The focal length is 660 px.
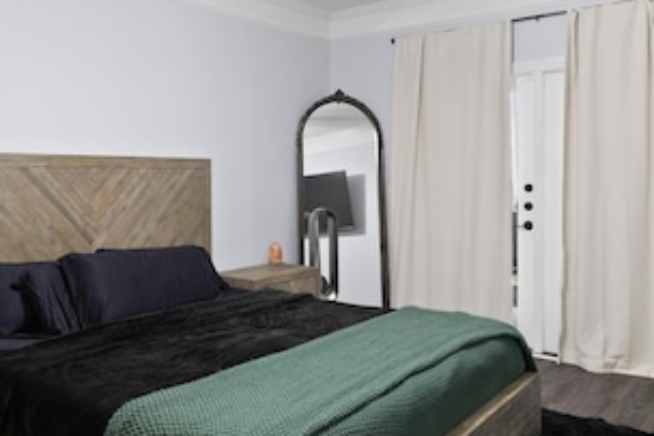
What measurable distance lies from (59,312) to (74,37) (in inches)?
61.5

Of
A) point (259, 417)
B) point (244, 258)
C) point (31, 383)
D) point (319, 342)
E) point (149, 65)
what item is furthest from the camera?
point (244, 258)

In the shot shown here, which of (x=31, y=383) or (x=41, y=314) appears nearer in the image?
(x=31, y=383)

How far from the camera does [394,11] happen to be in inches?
204

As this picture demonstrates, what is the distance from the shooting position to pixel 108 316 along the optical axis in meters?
3.10

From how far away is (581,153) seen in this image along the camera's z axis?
4.52 metres

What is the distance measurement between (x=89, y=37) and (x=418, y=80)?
8.15 ft

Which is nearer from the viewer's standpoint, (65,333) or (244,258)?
(65,333)

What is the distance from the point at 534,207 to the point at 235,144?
2138 mm

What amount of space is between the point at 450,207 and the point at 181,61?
7.21 ft

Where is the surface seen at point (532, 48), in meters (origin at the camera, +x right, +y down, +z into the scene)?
(1.37, -1.17, 4.74)

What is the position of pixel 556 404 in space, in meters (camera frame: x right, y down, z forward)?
(1.21, 1.01, 3.89)

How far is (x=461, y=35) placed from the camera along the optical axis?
4.88m

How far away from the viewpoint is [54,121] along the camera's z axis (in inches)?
135

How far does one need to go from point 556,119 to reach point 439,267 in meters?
1.30

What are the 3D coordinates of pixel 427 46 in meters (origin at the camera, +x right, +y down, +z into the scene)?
(0.71, -1.28, 5.01)

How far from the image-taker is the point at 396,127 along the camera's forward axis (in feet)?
17.0

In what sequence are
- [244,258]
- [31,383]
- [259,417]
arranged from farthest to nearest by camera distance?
[244,258] → [31,383] → [259,417]

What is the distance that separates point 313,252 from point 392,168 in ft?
2.95

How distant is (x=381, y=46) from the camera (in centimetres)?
529

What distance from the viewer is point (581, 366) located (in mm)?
4583

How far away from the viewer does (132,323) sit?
2988 mm
